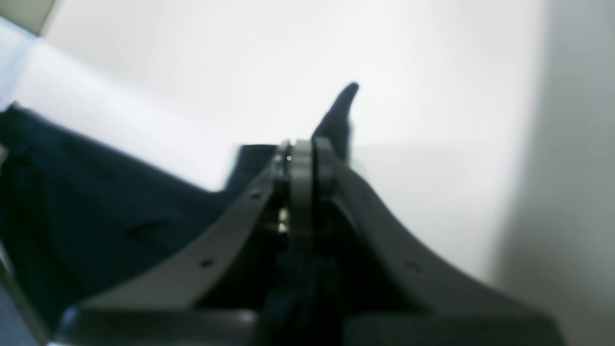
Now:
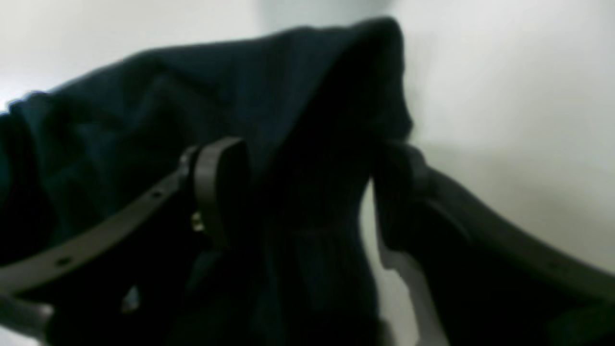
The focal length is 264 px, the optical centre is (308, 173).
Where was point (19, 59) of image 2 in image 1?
[176, 136]
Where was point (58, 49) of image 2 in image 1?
[228, 163]
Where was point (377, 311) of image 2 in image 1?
out of view
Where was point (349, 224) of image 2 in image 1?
out of view
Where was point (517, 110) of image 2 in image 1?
out of view
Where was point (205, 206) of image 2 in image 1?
moved
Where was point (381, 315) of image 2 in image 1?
out of view
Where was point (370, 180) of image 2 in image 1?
out of view
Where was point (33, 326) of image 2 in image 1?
on the gripper
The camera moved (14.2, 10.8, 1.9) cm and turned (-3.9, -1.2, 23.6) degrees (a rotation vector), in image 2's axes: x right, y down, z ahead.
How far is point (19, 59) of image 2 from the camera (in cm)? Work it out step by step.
In image 1: (176, 136)
Lens distortion: too large to triangulate
Depth by eye ≈ 24.4 cm
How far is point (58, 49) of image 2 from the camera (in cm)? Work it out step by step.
In image 1: (228, 163)
Lens distortion: small
With the camera's turn undone = (228, 163) rotated by (3.9, 1.2, -23.6) degrees = (233, 177)
Parallax in x = 233 - 58 = 175 px
Pixels from centre = 233 - 308 = -75 px
Depth = (focal length × move right - pixels from centre × move ahead) / parallax = (264 × 14.2 - (-75) × 1.9) / 175 = (3748.8 - (-142.5)) / 175 = 3891.3 / 175 = 22.2 cm
